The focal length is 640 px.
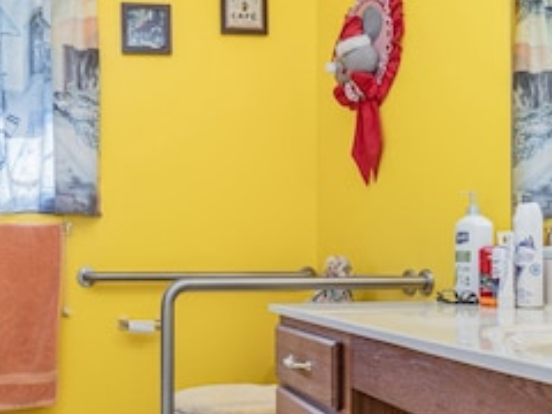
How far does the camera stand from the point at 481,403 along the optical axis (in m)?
0.76

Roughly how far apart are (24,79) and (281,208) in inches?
42.0

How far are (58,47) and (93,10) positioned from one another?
0.18m

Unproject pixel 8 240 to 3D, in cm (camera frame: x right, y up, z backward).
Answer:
(-94, -12, -213)

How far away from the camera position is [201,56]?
8.11ft

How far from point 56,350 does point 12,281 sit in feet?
0.96

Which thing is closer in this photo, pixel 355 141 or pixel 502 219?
pixel 502 219

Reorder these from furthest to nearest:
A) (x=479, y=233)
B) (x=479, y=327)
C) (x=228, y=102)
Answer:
(x=228, y=102) → (x=479, y=233) → (x=479, y=327)

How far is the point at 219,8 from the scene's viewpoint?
2.51 metres

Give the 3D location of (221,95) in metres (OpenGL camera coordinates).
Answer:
(-0.22, 0.41, -2.49)

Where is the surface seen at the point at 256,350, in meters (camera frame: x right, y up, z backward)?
(-0.09, -0.56, -2.46)

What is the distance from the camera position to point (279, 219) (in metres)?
2.53

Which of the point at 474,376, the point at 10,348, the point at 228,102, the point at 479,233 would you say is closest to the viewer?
the point at 474,376

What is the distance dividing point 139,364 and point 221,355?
12.6 inches

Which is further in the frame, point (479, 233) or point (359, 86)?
point (359, 86)

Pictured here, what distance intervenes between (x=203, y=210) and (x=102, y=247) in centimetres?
41

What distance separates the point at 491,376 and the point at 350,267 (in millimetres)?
1474

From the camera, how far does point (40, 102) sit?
2240mm

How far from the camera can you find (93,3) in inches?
91.3

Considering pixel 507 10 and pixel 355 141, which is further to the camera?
pixel 355 141

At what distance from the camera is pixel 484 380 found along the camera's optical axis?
2.48ft

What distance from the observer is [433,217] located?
183 cm

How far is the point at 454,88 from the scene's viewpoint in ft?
5.77
